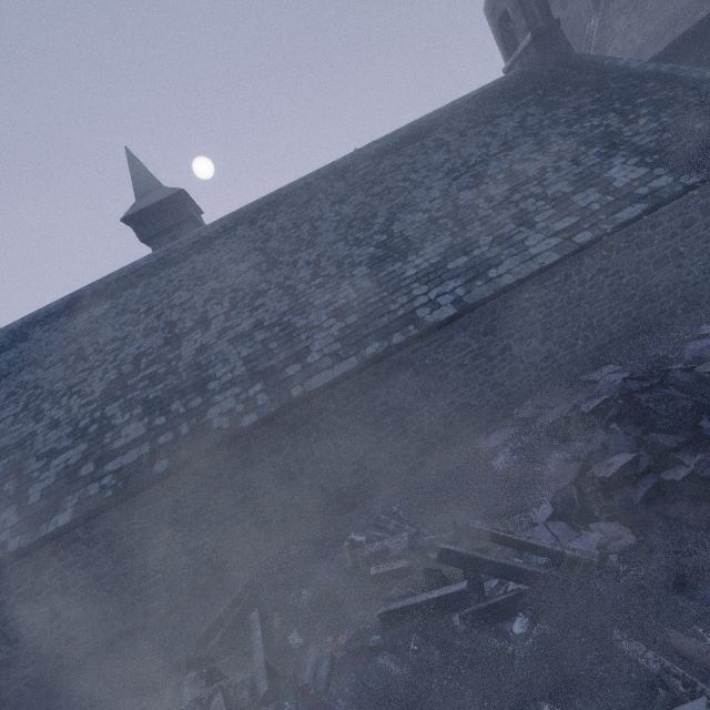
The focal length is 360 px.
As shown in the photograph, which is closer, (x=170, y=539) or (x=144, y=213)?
(x=170, y=539)

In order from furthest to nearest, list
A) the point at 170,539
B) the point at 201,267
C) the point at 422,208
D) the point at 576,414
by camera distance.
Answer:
1. the point at 201,267
2. the point at 422,208
3. the point at 170,539
4. the point at 576,414

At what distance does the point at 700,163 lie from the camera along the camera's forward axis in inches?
331

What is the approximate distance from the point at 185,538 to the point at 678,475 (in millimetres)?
8580

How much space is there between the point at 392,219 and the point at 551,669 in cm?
990

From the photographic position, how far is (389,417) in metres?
7.98

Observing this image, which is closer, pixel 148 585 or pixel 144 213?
pixel 148 585

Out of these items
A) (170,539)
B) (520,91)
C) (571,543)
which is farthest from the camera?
(520,91)

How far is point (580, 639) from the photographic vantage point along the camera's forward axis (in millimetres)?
3305

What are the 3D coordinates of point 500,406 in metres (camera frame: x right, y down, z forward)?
(3.41, 1.21, 8.30)

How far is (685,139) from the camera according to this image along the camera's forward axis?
30.2ft

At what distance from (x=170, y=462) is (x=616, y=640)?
7492 millimetres

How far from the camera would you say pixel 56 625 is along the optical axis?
746cm

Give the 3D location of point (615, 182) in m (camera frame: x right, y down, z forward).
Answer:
(6.53, -4.33, 8.91)

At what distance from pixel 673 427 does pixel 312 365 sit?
6.20m

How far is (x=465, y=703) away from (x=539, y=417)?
5.12m

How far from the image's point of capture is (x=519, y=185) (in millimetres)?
9789

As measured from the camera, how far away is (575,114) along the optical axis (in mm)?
11125

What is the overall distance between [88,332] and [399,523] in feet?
37.0

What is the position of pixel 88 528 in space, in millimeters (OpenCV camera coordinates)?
(-5540, 3605, 7371)

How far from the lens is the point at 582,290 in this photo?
8.30 meters

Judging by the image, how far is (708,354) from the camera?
6.19m

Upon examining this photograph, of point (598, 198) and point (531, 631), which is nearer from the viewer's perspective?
point (531, 631)
